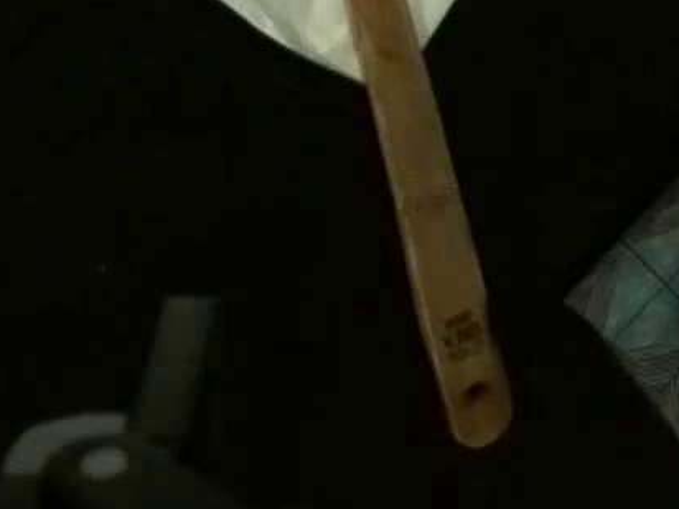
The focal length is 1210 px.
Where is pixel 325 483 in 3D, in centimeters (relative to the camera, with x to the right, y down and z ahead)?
(-0.5, 7.5, 40.1)

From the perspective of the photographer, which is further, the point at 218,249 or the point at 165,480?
the point at 218,249

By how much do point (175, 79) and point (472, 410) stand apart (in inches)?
5.74

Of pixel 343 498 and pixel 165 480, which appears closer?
pixel 165 480

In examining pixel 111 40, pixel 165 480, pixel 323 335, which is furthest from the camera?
pixel 323 335

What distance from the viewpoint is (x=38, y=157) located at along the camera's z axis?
0.34 m

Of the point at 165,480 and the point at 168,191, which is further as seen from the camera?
the point at 168,191

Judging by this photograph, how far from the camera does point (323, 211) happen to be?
0.37m

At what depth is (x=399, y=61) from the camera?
349mm

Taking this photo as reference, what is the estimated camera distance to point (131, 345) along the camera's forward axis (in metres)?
0.37

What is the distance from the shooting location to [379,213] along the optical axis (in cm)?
36.9

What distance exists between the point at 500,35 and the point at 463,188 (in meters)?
0.05

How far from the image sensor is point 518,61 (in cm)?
35.9

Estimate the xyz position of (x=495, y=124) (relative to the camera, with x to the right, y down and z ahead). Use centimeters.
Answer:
(4.7, -3.9, 36.5)

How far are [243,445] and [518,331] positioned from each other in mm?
96

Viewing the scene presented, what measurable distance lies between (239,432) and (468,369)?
0.250 feet

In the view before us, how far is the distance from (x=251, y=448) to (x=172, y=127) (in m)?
0.11

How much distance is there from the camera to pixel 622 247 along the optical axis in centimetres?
37.4

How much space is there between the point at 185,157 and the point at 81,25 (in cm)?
4.8

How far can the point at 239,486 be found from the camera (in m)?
0.40

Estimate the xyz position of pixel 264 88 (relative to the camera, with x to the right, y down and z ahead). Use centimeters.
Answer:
(-2.2, -4.8, 34.9)

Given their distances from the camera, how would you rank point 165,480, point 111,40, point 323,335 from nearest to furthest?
point 165,480 < point 111,40 < point 323,335

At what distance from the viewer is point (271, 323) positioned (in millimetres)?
376
